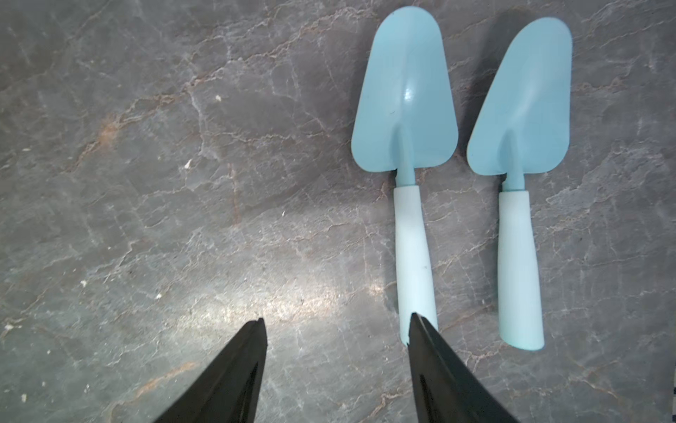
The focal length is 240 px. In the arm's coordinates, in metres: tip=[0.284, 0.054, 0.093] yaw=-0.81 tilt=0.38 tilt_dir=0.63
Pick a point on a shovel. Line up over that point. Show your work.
Shovel: pixel (405, 135)
Going straight down, the gripper lands at: (328, 266)
Offset right in the picture: about 0.052 m
Offset up in the picture: about 0.089 m
Picture right, in the arm's axes = (cos(yaw), sin(yaw)) = (cos(-0.81), sin(-0.81)) = (0.689, -0.724)
Picture up, in the arm's axes = (-sin(yaw), cos(yaw)) = (0.724, 0.689)
Move = offset right * picture right + offset up * picture up = 0.052 * (0.689, -0.724) + 0.089 * (0.724, 0.689) = (0.100, 0.024) m
New position = tip + move = (0.284, 0.054) + (0.100, 0.024) = (0.384, 0.078) m
Length of the move = sqrt(0.100^2 + 0.024^2) = 0.103 m
Lined up to begin with (within 0.02 m)? 0.103 >= 0.02, so no
